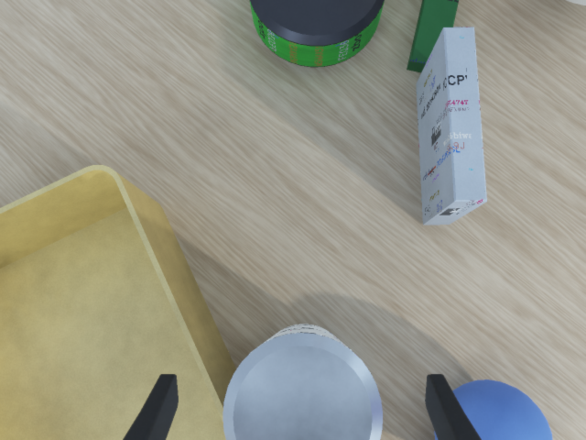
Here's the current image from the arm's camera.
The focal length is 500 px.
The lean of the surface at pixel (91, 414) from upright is 90°.
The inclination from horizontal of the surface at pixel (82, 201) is 90°.
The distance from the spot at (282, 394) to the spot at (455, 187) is 5.3 in.
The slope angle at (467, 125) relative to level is 0°.
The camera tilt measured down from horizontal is 80°.
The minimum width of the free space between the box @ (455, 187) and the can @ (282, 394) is 3.4 in.
